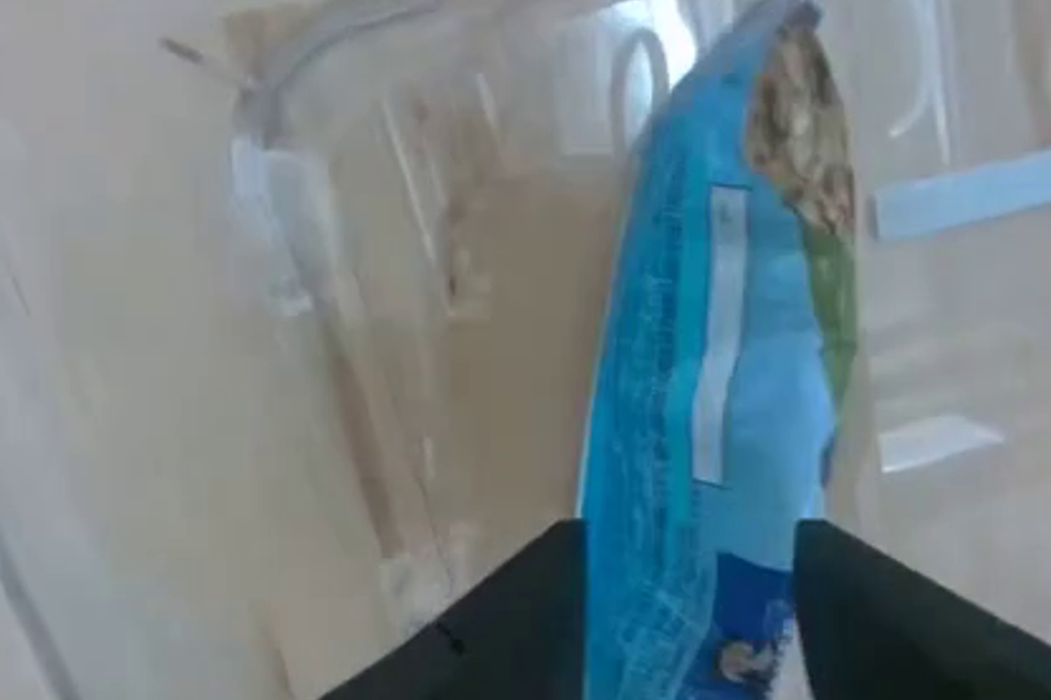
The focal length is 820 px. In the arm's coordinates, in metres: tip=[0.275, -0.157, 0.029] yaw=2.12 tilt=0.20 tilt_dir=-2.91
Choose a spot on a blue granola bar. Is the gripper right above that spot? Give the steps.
Blue granola bar: at (703, 355)
Spot straight below the gripper: (681, 528)
Gap right in the picture ≈ 0.003 m
Gap up in the picture ≈ 0.025 m
Picture right, in the arm's axes = (cos(yaw), sin(yaw)) = (cos(2.12), sin(2.12)) = (-0.522, 0.853)
Picture up, in the arm's axes = (-sin(yaw), cos(yaw)) = (-0.853, -0.522)
Move = gap right · picture right + gap up · picture up = 0.003 · (-0.522, 0.853) + 0.025 · (-0.853, -0.522) = (-0.023, -0.010) m
New position = tip + move = (0.275, -0.157) + (-0.023, -0.010) = (0.252, -0.167) m
Distance to move = √((-0.023)² + (-0.010)²) = 0.025 m
Lined up (within 0.02 m)? 0.025 ≥ 0.02, so no
